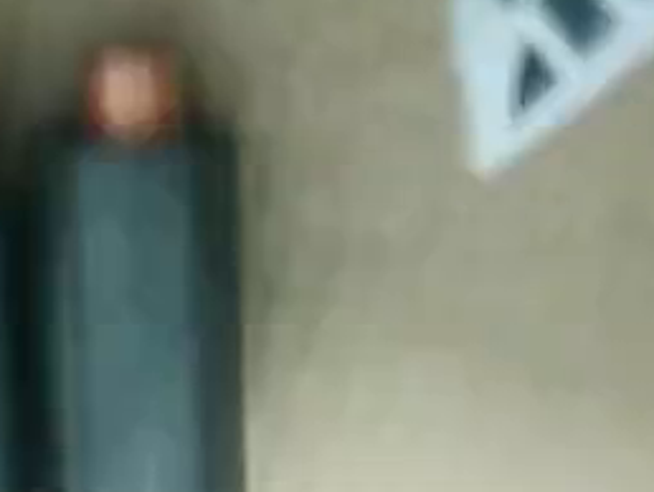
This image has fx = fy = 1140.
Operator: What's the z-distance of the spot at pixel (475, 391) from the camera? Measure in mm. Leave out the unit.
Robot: 144
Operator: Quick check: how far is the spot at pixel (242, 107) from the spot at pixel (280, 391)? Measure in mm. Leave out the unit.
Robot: 36
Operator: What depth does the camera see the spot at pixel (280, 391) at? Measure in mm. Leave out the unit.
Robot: 144
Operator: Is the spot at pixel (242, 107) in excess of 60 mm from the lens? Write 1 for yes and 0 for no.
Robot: 1
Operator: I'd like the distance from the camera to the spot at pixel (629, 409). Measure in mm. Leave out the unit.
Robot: 145
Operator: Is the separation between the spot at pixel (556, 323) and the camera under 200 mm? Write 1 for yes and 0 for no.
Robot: 1
